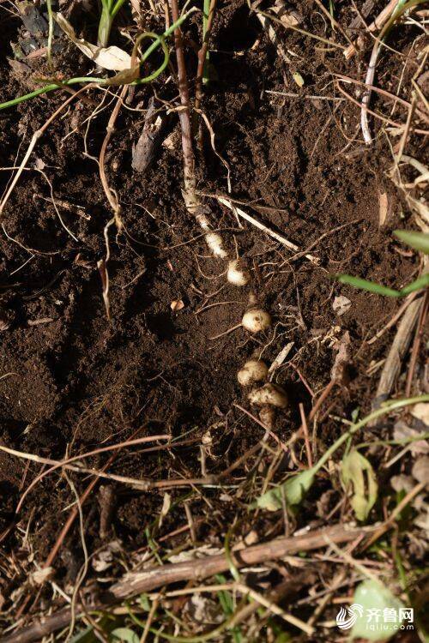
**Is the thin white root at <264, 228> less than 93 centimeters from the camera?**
yep

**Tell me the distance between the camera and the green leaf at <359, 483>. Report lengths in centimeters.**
30.5

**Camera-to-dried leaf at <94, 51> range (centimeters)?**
36.6

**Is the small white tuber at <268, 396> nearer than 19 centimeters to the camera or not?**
nope

